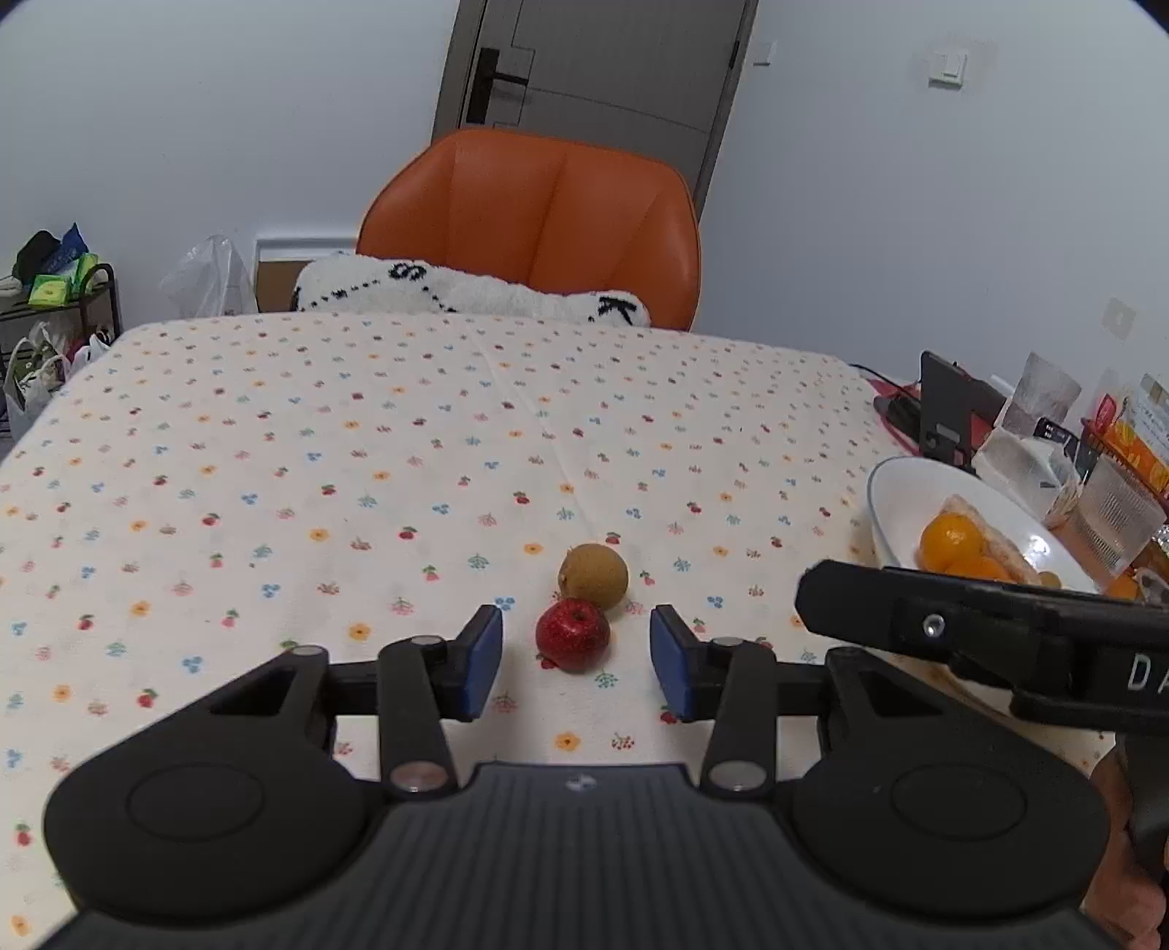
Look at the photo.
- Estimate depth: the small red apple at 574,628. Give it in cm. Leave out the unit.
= 17.3
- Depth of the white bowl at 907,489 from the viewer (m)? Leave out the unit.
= 0.283
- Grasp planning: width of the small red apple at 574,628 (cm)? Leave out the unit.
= 2.4
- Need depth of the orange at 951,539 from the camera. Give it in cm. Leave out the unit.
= 23.6
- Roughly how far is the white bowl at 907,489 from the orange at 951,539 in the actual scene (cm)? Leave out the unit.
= 5.4
